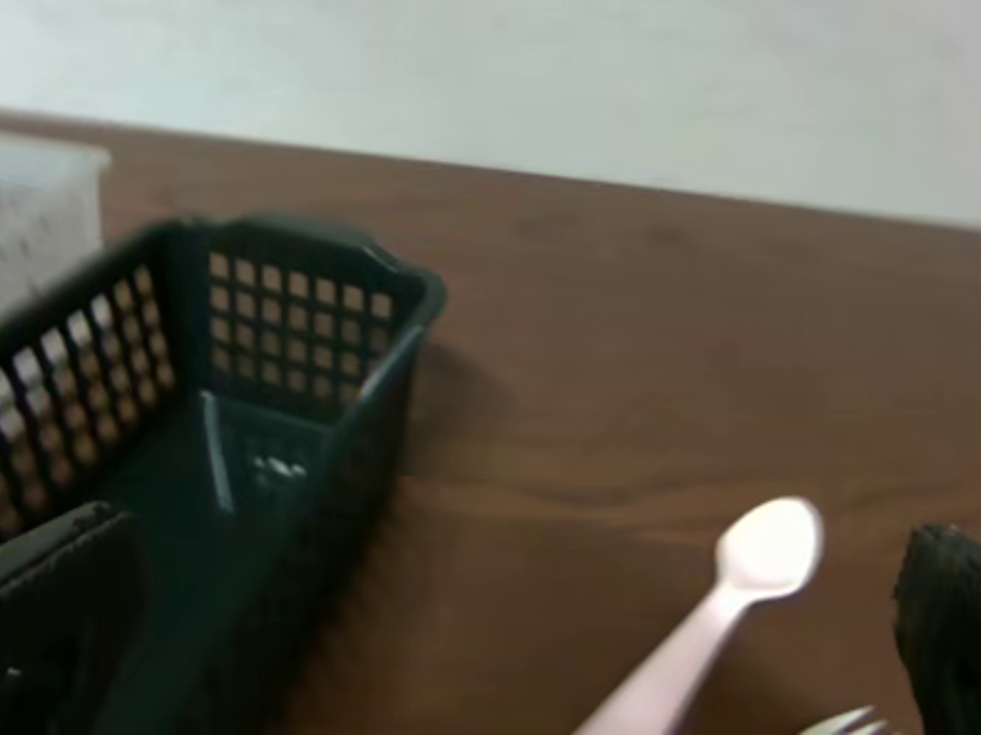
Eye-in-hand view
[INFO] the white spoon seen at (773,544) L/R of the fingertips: right
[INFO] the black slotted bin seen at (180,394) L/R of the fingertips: left
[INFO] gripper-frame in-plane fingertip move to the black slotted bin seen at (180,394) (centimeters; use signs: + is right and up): (-14.6, -11.8)
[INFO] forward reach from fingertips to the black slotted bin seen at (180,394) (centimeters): 22.5
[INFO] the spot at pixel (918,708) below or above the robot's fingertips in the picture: below
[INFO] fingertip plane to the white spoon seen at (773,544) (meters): 0.173
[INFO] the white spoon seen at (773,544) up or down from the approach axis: down
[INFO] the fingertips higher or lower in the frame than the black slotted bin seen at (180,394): lower
